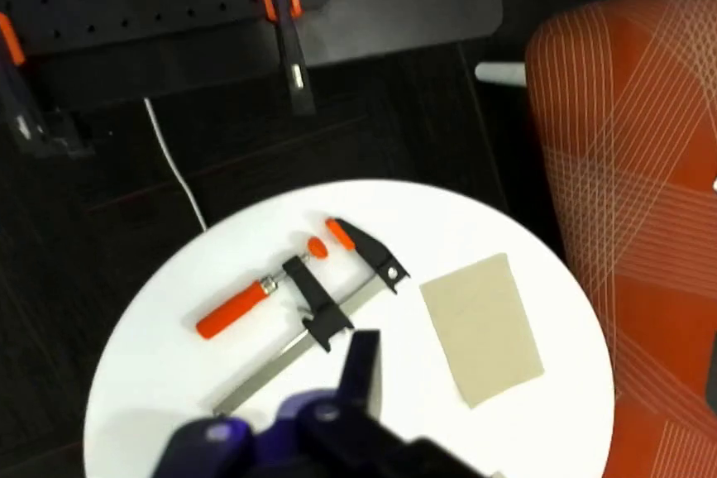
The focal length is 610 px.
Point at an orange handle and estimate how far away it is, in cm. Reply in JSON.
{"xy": [249, 297], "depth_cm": 61.1}
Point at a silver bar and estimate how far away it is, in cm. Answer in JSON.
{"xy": [375, 287], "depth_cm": 64.2}
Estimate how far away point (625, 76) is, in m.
0.947
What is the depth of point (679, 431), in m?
1.107
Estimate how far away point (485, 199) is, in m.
1.413
